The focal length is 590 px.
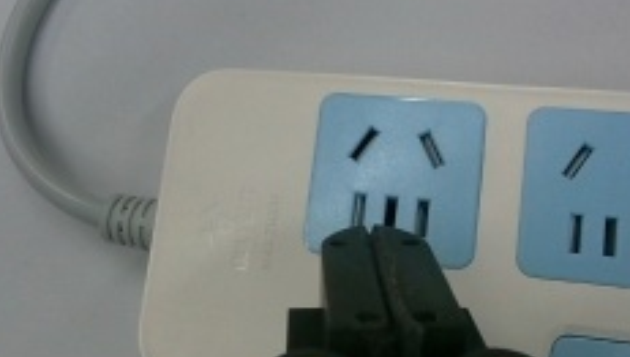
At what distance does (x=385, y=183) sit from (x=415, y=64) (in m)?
0.052

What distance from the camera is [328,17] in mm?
167

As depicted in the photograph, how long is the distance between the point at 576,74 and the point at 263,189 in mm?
88

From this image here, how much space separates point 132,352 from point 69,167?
0.180ft

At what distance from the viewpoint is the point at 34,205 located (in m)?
0.166

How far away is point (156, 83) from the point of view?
0.556 feet

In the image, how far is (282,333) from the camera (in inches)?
4.61

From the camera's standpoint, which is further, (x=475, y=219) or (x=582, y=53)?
(x=582, y=53)

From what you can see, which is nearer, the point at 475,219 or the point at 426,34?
the point at 475,219

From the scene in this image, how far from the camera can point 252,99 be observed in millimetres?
131

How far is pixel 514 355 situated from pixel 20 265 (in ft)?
0.455

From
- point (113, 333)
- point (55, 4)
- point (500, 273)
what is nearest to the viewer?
point (500, 273)

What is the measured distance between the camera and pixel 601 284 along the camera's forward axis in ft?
0.361

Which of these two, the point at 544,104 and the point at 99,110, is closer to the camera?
the point at 544,104

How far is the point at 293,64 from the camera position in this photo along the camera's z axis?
0.543 feet

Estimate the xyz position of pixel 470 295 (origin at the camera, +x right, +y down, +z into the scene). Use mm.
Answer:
(30, 23, 113)

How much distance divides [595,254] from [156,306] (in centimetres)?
8.9

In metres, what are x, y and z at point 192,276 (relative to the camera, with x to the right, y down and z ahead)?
(-0.026, 0.021, 0.123)

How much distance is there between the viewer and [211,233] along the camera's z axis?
125 mm

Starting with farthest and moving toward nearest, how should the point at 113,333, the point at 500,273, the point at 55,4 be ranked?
the point at 55,4, the point at 113,333, the point at 500,273

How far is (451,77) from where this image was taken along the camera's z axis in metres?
0.158

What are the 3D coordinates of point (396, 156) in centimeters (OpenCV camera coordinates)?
(1.7, -0.4, 12.2)
